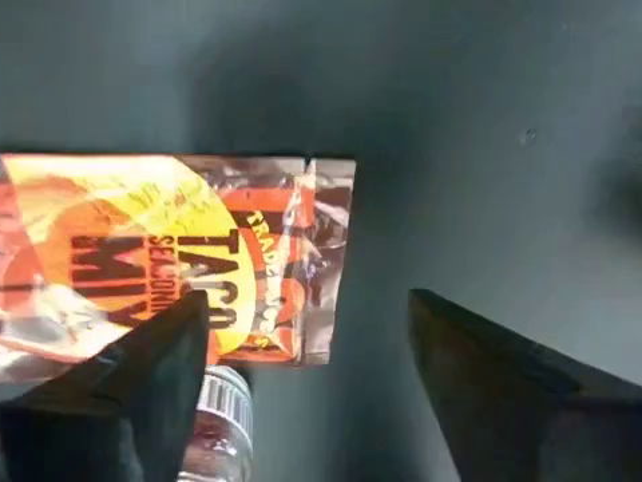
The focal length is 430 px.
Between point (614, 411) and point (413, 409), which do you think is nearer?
point (614, 411)

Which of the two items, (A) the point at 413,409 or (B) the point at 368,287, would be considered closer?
(B) the point at 368,287

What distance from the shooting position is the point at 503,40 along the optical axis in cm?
13.6

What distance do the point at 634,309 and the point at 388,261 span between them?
0.100 meters

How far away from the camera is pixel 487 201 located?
0.504 ft

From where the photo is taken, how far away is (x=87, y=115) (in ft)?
0.415

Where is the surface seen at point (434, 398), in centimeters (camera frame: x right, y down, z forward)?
(2.4, 3.4, 9.6)

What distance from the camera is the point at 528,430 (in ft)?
0.223

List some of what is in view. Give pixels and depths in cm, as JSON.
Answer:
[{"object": "tiny silver-lidded jar", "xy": [216, 427], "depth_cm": 13.6}, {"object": "taco seasoning packet", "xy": [138, 261], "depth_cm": 13.6}]

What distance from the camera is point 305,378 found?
0.170 metres

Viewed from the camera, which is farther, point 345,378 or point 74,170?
point 345,378

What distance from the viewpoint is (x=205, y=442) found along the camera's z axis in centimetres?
12.9

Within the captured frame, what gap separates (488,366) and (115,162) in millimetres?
115

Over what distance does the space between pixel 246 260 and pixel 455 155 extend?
7.7cm

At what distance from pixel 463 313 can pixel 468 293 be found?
7.6cm

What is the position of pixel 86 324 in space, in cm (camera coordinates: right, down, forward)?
(-7.9, 2.8, 14.0)

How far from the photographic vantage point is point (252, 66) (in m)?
0.129

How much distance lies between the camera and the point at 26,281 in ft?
0.434
